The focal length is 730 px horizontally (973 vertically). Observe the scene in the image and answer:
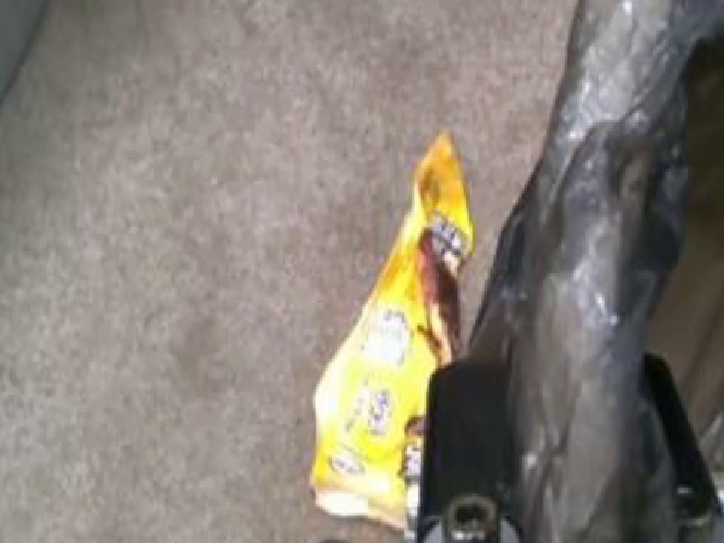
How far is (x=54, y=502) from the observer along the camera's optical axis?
0.452 m

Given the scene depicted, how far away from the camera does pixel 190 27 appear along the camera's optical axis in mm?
614

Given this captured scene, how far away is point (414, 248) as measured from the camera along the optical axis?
1.575 ft

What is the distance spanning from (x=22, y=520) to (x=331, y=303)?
0.204 m

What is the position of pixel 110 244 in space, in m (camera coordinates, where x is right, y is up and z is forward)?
(-0.169, 0.013, 0.530)

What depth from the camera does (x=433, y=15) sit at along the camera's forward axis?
61.6cm

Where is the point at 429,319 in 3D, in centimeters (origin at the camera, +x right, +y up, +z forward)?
(4.3, -2.3, 45.3)

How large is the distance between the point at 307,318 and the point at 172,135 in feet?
0.524

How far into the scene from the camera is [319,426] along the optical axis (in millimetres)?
449

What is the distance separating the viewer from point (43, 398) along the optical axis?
481 mm

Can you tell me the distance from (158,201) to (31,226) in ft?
0.270

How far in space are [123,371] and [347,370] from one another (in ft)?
0.470

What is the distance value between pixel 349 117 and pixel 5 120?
247 mm

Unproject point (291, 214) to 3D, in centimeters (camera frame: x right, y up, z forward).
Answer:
(-4.8, 3.0, 53.5)

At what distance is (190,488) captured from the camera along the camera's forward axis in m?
0.451

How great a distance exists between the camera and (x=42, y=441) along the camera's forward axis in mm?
468

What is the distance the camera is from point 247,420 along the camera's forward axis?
18.44 inches

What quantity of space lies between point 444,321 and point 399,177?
120 mm
